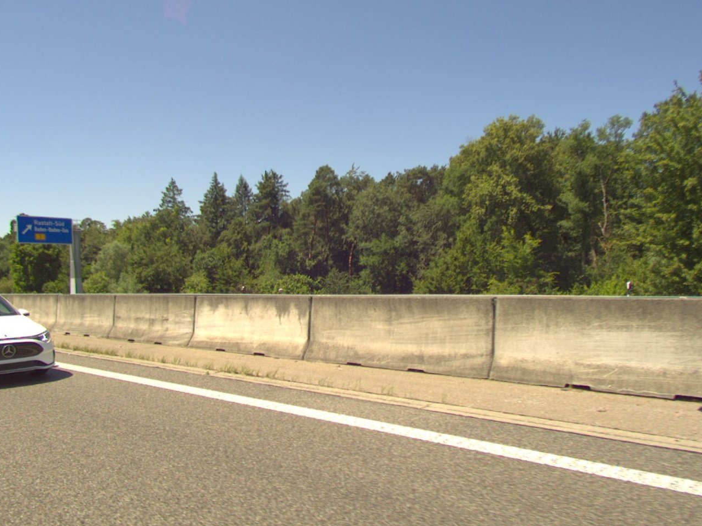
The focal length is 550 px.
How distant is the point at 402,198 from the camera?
7483cm

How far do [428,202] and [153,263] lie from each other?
40195mm

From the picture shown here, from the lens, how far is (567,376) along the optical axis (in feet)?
24.0

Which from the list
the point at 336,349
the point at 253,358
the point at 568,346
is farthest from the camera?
the point at 253,358

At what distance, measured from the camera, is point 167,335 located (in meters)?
12.6

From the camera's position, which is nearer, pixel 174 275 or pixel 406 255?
pixel 174 275

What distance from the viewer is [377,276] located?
72.0m

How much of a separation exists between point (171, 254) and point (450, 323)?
57650 millimetres

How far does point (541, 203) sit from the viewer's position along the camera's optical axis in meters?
64.2

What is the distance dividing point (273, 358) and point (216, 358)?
124 cm

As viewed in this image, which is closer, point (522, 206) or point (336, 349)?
point (336, 349)

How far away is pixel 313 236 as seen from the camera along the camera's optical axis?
7710cm

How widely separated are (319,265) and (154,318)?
62.8 meters

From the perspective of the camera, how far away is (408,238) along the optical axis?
71476 millimetres

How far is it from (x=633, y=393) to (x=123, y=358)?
895cm

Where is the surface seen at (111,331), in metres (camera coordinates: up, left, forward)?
(-1.79, 6.46, 14.12)

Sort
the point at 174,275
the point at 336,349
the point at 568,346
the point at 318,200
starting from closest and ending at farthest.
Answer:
the point at 568,346
the point at 336,349
the point at 174,275
the point at 318,200

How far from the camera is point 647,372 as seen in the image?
6.90 meters

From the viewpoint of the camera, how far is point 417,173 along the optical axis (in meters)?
80.6

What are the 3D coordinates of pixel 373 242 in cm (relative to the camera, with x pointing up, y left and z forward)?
(252, -283, 7132)

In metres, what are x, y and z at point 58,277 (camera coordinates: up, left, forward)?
(-1.73, 35.78, 63.77)

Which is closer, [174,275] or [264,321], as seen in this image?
[264,321]

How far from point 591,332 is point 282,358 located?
530 cm
